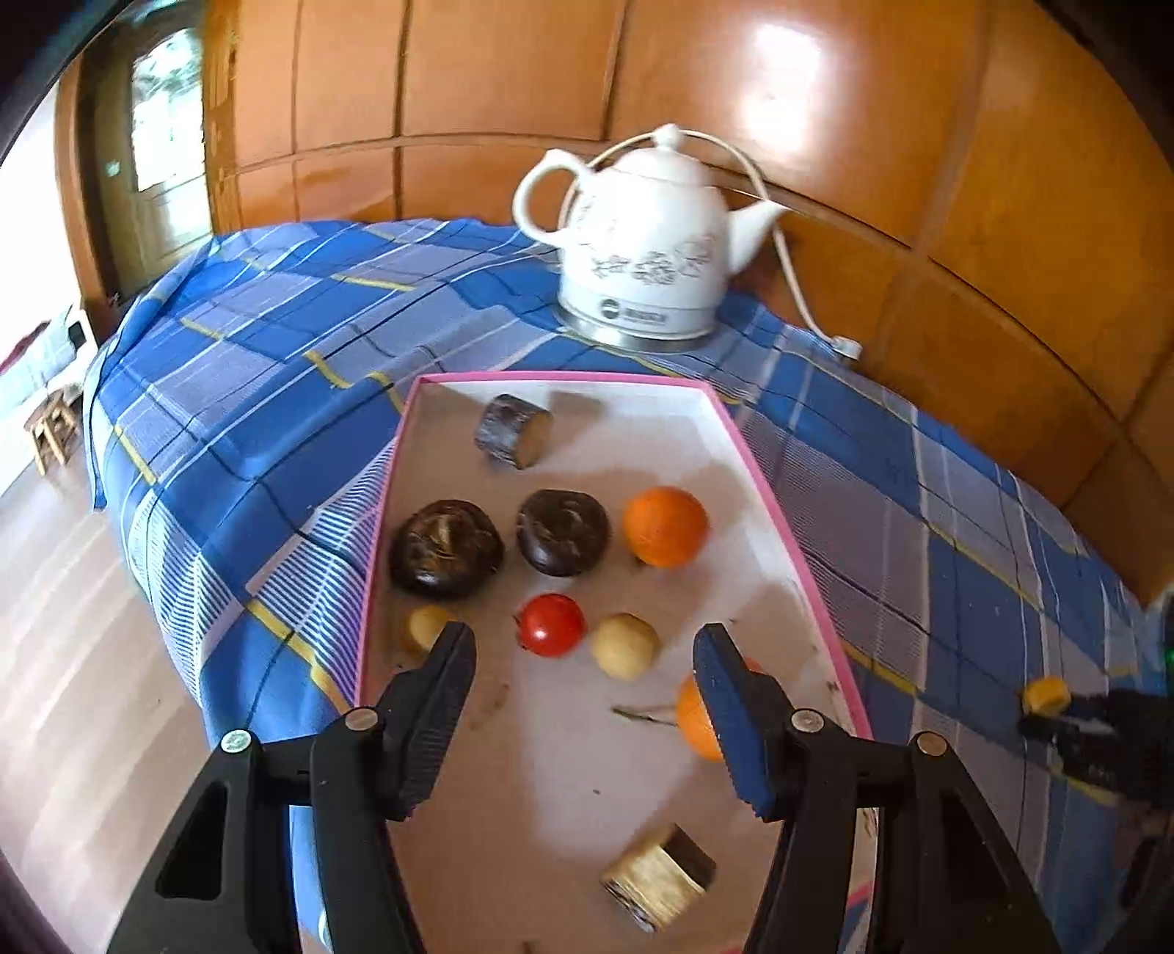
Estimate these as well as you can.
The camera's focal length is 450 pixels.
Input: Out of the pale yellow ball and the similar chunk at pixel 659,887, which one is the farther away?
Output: the pale yellow ball
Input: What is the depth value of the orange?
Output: 19.3 centimeters
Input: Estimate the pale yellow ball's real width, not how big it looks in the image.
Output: 2.6 centimeters
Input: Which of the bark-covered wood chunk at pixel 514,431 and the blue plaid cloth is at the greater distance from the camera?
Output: the blue plaid cloth
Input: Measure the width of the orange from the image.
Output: 4.0 centimeters
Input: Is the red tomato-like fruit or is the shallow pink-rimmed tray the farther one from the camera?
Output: the shallow pink-rimmed tray
